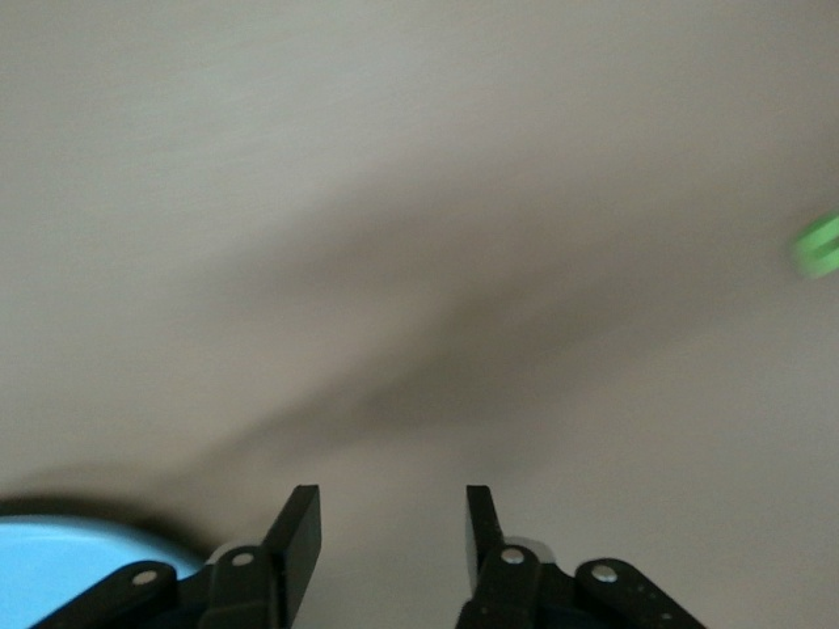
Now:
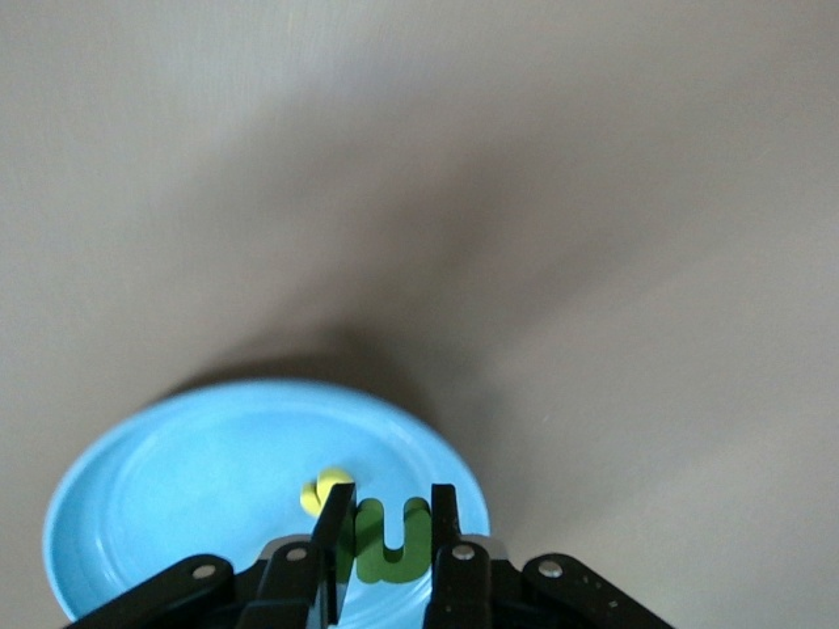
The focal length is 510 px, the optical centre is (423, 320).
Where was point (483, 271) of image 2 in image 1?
[262, 433]
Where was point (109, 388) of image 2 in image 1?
out of view
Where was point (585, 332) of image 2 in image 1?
[365, 497]
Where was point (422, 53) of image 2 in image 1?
[205, 245]
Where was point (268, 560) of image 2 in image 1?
on the gripper
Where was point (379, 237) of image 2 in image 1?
[161, 393]
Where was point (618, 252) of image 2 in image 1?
[394, 428]
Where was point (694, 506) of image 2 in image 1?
out of view
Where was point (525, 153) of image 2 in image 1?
[301, 336]
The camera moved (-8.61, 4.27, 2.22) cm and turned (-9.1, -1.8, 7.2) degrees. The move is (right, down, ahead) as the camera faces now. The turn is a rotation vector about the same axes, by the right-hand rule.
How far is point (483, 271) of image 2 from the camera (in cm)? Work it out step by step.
Match in image 1: (262, 433)
Lens distortion: small
Corrected for the turn = (262, 433) rotated by (9.1, 1.8, -7.2) degrees = (293, 367)
Disparity in x = 293 − 483 = -190 px
Pixels from centre = 293 − 423 = -130 px
Depth = (focal length × move right − pixels from centre × move ahead) / disparity = (510 × (-8.61) − (-130) × 2.22) / (-190) = (-4391.1 − (-288.6)) / (-190) = -4102.5 / (-190) = 21.6 cm
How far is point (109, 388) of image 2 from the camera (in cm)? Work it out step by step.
Match in image 1: out of view, so can't triangulate
Depth by eye ≈ 21.5 cm
